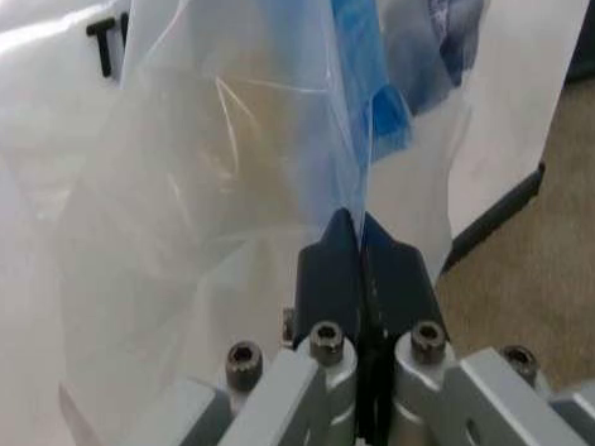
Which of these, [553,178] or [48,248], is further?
[553,178]

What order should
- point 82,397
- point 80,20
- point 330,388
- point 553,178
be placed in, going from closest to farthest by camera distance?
1. point 330,388
2. point 80,20
3. point 82,397
4. point 553,178

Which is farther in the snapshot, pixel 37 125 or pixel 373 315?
pixel 37 125

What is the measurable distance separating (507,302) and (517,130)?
212 millimetres

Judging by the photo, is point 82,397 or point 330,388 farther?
point 82,397

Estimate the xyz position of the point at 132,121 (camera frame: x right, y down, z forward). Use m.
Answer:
(-0.105, -0.048, 0.266)

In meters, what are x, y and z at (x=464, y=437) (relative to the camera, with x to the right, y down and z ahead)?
(0.032, 0.031, 0.076)

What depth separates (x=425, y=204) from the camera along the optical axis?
0.545 meters

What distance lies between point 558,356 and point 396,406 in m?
0.651

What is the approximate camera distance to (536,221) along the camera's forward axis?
731 mm

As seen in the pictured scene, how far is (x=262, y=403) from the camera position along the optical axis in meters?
0.071

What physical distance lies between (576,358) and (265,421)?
696 mm

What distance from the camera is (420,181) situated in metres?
0.516

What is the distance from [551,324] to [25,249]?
2.278 ft

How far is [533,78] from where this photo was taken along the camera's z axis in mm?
566

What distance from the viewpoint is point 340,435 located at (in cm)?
8.8

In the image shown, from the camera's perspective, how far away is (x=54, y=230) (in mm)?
282

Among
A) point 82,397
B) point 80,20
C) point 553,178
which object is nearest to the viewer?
point 80,20

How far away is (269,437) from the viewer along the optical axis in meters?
0.065

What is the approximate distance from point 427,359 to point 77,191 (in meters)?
0.257

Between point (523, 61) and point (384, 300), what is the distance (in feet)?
1.772

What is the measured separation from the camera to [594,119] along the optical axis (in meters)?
0.834

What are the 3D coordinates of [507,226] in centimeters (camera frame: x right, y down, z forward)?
(38.7, 0.5, 73.5)
